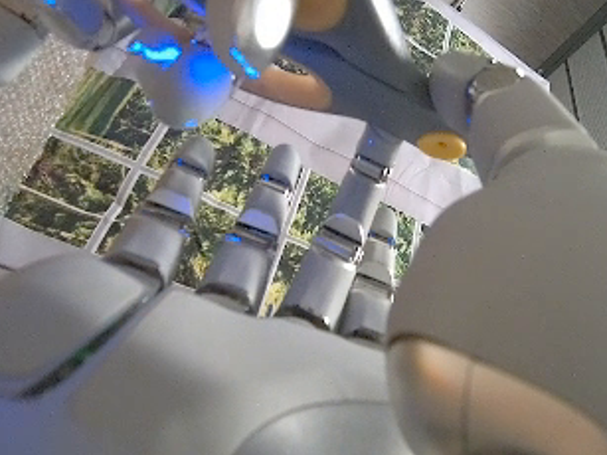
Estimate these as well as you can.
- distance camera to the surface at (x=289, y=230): 61.7 cm
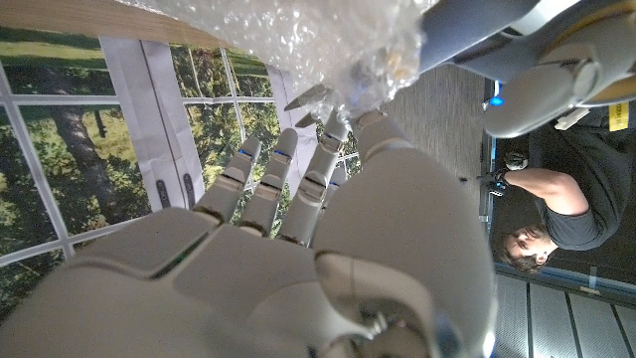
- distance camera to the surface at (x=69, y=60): 34.4 cm
